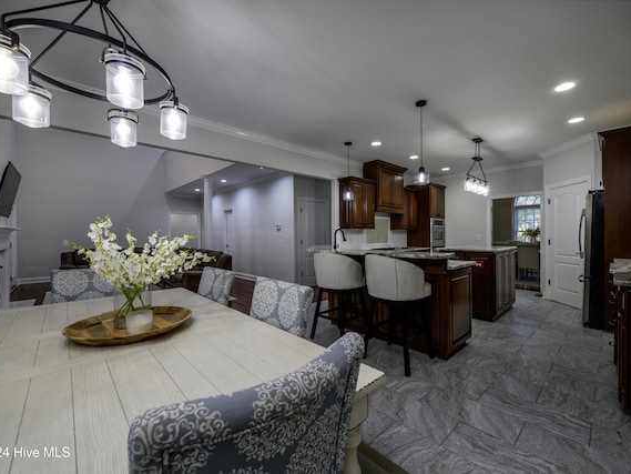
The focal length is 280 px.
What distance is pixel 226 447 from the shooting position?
41 cm

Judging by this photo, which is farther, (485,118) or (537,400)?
(485,118)

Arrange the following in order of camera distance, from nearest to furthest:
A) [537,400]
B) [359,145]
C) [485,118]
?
[537,400]
[485,118]
[359,145]

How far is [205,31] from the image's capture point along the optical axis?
6.39 ft

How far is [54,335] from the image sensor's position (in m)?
1.35

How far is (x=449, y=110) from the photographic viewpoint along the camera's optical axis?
317 cm

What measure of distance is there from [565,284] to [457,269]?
325cm

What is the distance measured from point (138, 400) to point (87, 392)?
184 mm

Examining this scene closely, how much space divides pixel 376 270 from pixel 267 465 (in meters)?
2.21

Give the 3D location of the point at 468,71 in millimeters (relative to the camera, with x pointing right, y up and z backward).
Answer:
(1324, 1427, -2405)

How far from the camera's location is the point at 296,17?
182 centimetres

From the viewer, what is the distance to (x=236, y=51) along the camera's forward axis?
7.07 ft

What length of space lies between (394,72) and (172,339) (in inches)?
101

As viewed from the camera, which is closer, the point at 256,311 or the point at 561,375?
the point at 256,311

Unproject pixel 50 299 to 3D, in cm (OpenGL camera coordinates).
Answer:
(-198, -46, -219)

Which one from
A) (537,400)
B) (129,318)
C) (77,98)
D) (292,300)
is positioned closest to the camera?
(129,318)

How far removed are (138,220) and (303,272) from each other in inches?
236

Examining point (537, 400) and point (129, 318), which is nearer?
point (129, 318)

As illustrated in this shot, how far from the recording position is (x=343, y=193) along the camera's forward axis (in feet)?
16.3

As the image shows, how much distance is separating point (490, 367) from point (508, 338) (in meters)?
0.93

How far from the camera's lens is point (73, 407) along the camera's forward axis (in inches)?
31.5

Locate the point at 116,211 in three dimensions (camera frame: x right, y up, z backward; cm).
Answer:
(-591, 76, -865)

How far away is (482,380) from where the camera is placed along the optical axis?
88.0 inches
